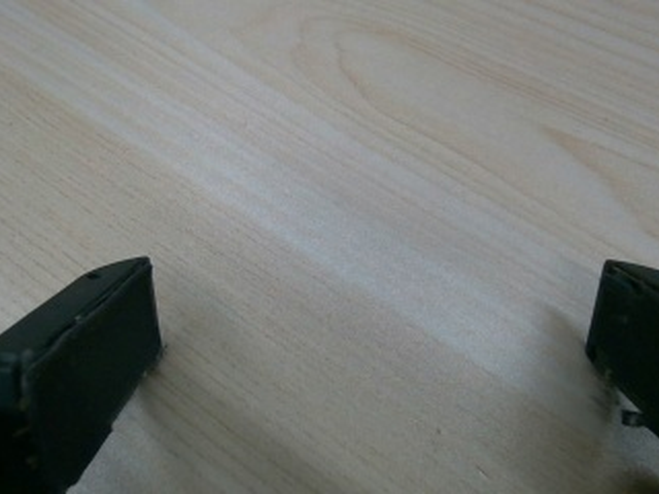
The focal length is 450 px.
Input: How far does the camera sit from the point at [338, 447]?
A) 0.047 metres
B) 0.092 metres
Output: B) 0.092 metres
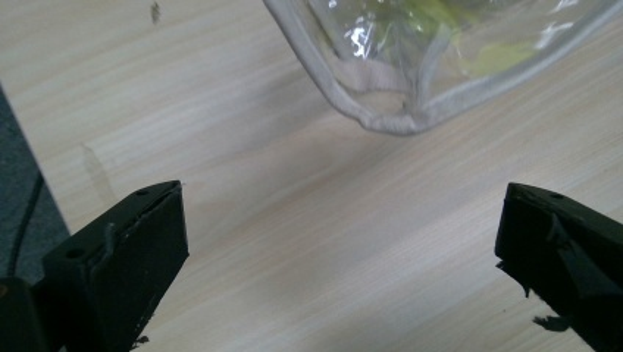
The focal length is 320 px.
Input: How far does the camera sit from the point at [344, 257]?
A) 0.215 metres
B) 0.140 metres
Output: A) 0.215 metres
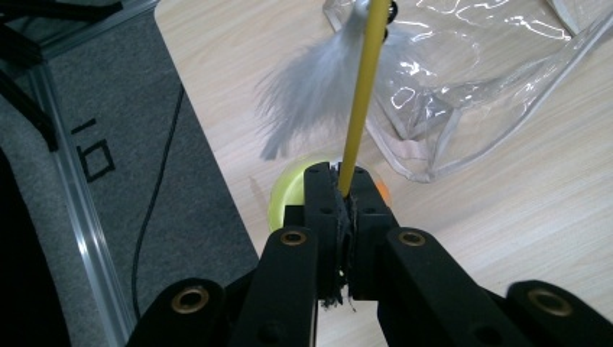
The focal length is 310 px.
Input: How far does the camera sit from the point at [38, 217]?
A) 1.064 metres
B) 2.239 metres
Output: A) 1.064 metres
